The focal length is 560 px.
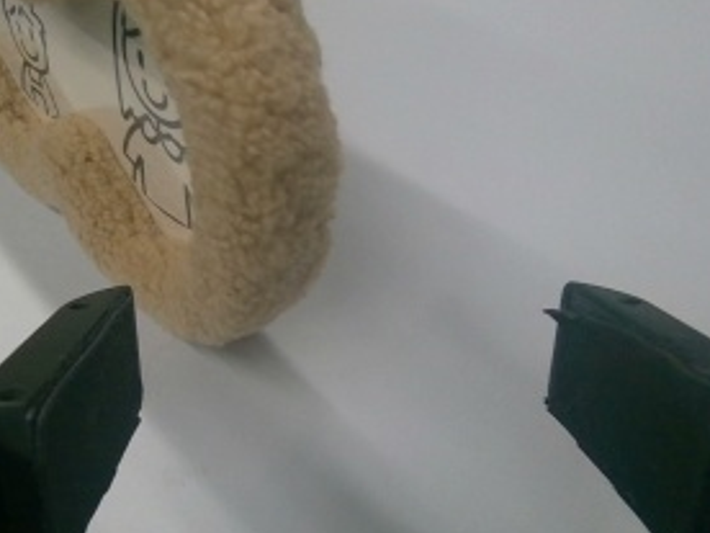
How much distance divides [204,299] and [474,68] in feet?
0.601

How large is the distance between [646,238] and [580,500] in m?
0.098

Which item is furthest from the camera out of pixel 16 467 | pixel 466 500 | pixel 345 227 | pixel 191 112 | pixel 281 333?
pixel 345 227

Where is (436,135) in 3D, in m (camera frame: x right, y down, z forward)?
(0.033, -0.055, 0.239)

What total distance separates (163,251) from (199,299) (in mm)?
29

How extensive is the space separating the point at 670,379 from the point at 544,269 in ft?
0.422

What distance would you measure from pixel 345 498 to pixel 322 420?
23 millimetres

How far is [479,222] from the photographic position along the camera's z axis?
212mm

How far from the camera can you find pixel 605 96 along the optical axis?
9.91 inches

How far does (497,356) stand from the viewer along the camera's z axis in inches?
7.11

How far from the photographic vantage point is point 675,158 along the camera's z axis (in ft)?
0.754

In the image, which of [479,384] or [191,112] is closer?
[191,112]

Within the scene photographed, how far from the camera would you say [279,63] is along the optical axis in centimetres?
10.4

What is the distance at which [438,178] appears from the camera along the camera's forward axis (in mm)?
225

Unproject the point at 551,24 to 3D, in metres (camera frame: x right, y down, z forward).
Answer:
(0.094, -0.117, 0.283)

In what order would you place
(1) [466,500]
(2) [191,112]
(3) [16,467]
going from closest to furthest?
(3) [16,467], (2) [191,112], (1) [466,500]

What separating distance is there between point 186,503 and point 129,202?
0.310ft

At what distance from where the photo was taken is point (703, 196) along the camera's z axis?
21.8cm

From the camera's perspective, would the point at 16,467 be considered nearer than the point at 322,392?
Yes

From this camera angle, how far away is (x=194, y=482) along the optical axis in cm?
15.7

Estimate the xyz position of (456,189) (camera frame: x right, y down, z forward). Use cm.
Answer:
(3.8, -3.0, 22.2)

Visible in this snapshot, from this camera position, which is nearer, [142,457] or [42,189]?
[142,457]

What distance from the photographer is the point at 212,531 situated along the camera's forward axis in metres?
0.150
